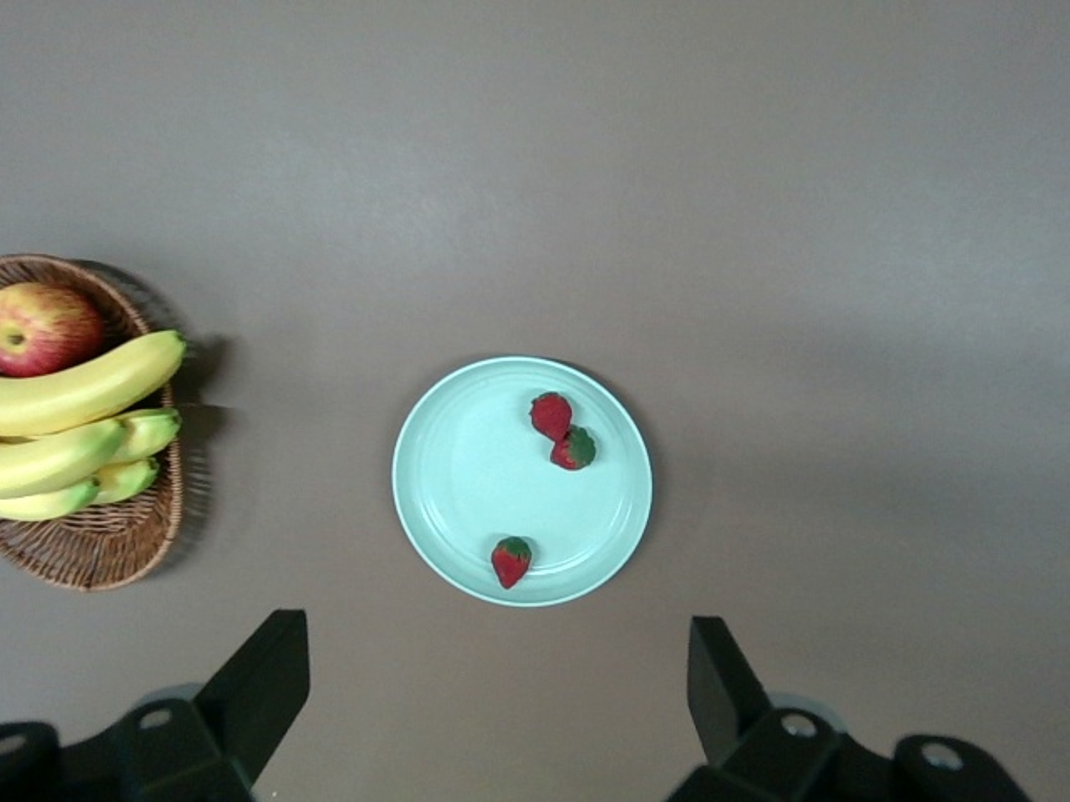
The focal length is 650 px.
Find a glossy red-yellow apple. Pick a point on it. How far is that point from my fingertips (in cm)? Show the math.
Where the fingertips would meet: at (499, 653), depth ≈ 16.4 cm
Glossy red-yellow apple: at (44, 328), depth ≈ 46.2 cm
Forward = object depth - fingertip depth = 46.2 - 16.4 = 29.8 cm
Right of the fingertips ≈ -34.7 cm
Down from the fingertips ≈ -12.0 cm
Total distance = √(forward² + right² + down²) = √(29.8² + (-34.7)² + (-12.0)²) = 47.3 cm
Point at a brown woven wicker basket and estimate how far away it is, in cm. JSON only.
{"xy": [102, 540], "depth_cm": 56.5}
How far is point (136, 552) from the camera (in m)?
0.552
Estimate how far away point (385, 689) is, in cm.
57.5
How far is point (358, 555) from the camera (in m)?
0.550
